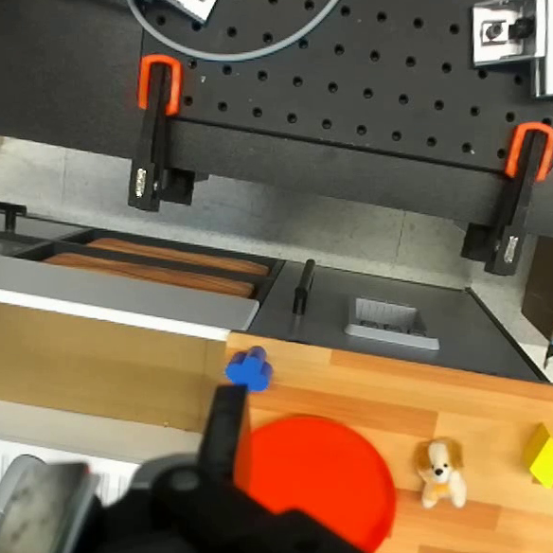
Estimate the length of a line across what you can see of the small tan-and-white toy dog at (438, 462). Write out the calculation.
Physical span ~ 5.5 cm
Endpoints: (436, 441), (443, 497)
Apparent span = sqrt((443 - 436)**2 + (497 - 441)**2) = 56 px
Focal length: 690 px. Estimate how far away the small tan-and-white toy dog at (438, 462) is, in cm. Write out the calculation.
Distance = focal length * physical span / apparent span = 690 * 5.5 / 56 = 67.8 cm
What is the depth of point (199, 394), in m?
0.819
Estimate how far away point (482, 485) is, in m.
0.720
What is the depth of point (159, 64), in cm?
52.7
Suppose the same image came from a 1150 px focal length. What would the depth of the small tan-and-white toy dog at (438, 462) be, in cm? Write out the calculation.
Distance = focal length * physical span / apparent span = 1150 * 5.5 / 56 = 112.9 cm
